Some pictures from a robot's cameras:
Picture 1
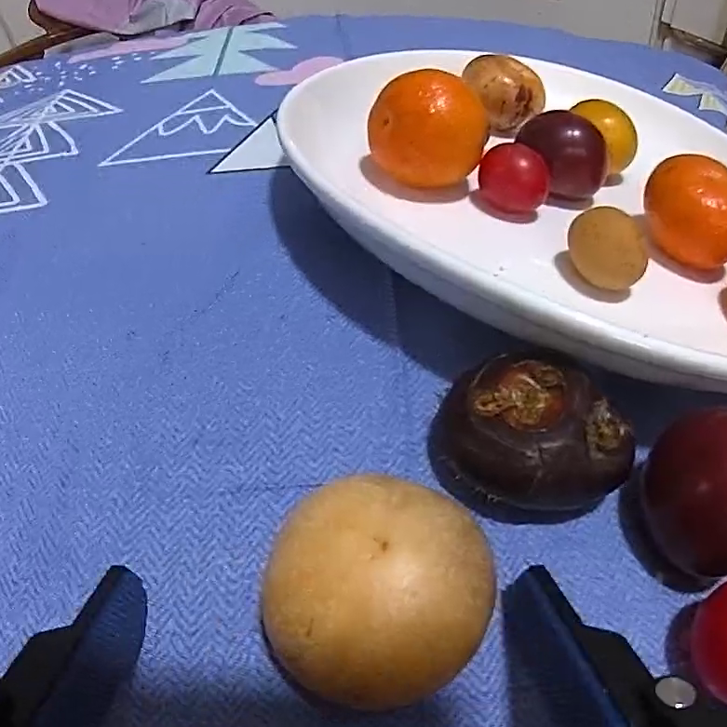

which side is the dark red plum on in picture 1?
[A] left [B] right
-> [B]
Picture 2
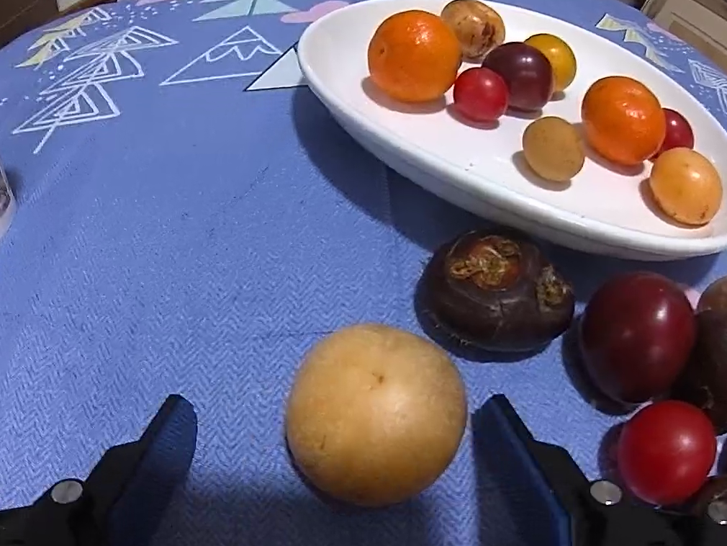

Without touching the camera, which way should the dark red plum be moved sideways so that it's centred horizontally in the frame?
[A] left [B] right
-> [A]
